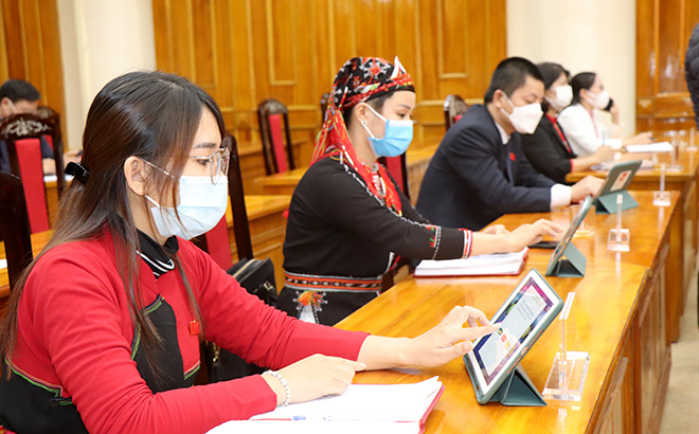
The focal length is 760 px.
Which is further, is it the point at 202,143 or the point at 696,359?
the point at 696,359

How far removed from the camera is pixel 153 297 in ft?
3.92

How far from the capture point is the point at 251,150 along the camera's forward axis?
19.1 ft

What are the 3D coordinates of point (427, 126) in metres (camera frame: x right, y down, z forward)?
(0.68, -0.79, 6.62)

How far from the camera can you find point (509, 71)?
2990 millimetres

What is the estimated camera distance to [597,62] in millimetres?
5855

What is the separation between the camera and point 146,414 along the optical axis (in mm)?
1011

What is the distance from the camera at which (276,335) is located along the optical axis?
4.61 ft

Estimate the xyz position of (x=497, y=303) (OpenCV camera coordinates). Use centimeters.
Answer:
(34, 20, 174)

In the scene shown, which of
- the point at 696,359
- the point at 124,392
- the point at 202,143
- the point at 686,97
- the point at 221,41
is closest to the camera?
the point at 124,392

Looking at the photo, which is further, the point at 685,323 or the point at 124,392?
the point at 685,323

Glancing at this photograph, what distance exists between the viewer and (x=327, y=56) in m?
7.00

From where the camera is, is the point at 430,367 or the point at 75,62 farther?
the point at 75,62

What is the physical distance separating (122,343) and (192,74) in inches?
267

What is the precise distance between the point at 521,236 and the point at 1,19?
21.7 ft

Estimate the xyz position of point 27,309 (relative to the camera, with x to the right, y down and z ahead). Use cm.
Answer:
(-46, 13, 109)

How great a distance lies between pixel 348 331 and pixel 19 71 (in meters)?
6.87

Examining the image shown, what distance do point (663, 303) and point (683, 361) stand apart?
629 mm

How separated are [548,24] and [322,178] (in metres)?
4.33

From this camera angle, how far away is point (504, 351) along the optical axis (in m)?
1.19

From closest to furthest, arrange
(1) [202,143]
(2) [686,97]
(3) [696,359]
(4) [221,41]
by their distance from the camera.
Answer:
(1) [202,143], (3) [696,359], (2) [686,97], (4) [221,41]

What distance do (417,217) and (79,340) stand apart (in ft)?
4.93

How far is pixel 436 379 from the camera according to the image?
1.24 m
